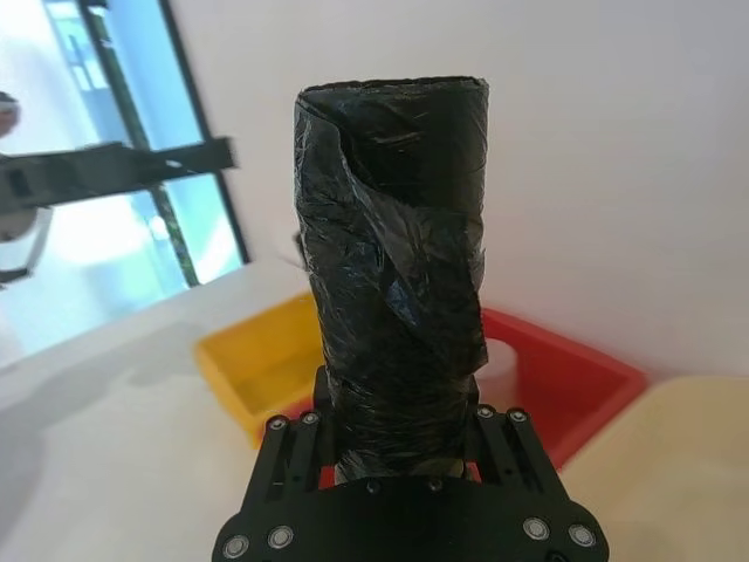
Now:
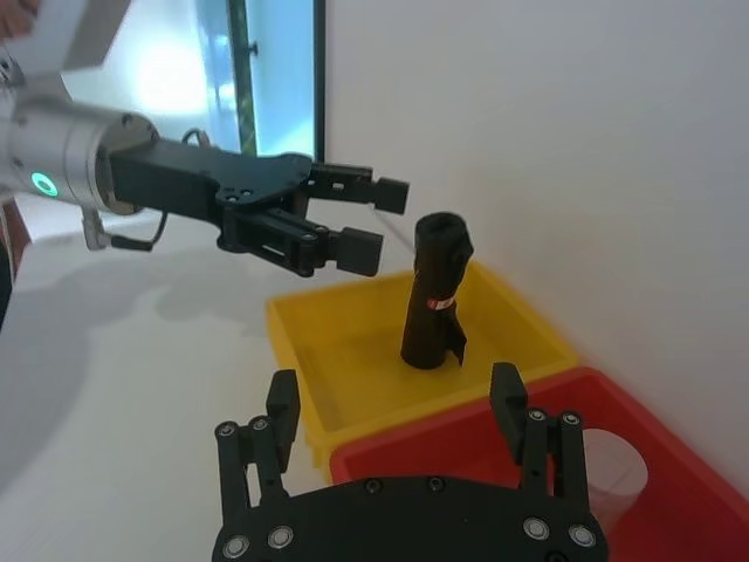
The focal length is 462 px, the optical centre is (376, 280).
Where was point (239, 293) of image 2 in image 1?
[179, 360]
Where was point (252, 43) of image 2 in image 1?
hidden
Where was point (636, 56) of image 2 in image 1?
[406, 63]
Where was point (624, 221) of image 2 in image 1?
hidden
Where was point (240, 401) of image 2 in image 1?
[191, 439]
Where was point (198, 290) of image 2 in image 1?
[142, 370]
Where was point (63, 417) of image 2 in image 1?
[25, 505]
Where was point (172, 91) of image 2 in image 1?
[104, 237]
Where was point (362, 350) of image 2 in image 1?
[294, 368]
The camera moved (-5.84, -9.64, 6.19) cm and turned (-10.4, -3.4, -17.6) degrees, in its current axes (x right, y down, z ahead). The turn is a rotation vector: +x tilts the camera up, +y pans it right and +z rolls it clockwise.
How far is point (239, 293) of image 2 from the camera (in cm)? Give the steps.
Match in image 1: (179, 360)
Lens distortion: small
Corrected for the turn = (179, 360) rotated by (10.4, 3.4, 17.6) degrees = (209, 219)
Parallax in y = 219 - 293 = -74 px
Pixels from centre = 219 - 280 = -61 px
Depth = (focal length × move down - pixels from centre × move ahead) / parallax = (462 × (-9.64) - (-61) × 6.19) / (-74) = (-4453.68 - (-377.59)) / (-74) = -4076.09 / (-74) = 55.1 cm
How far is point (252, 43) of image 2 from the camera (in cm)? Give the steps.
Match in image 1: hidden, so can't triangulate
Depth by eye ≈ 140.2 cm
